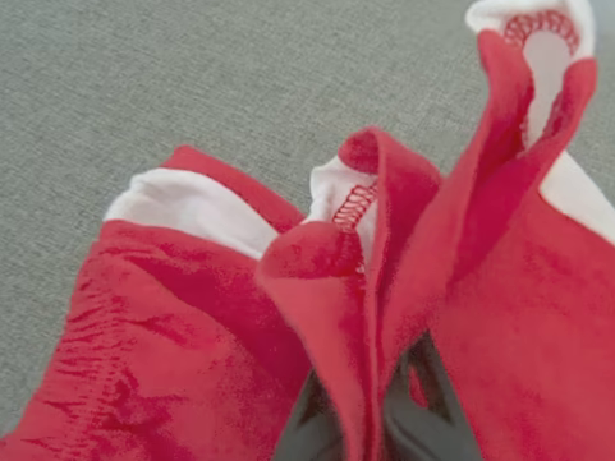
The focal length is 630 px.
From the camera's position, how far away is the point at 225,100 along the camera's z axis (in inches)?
9.63

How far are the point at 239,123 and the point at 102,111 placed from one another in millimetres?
48

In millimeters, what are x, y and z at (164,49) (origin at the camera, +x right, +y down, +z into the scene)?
(-54, -69, 261)

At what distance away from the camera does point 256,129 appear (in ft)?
0.775

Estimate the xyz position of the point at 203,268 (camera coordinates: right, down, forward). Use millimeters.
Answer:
(-23, 9, 146)

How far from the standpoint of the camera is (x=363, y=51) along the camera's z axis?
0.265 meters

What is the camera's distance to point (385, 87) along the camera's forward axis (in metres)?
0.252

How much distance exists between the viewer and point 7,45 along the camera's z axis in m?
0.259

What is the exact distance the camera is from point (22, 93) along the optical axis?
0.244 meters

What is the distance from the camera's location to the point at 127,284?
152 millimetres

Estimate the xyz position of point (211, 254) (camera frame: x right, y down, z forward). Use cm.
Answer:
(-2.1, 0.6, 14.7)

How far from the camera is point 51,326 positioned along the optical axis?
0.628 ft

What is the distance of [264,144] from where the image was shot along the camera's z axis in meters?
0.231
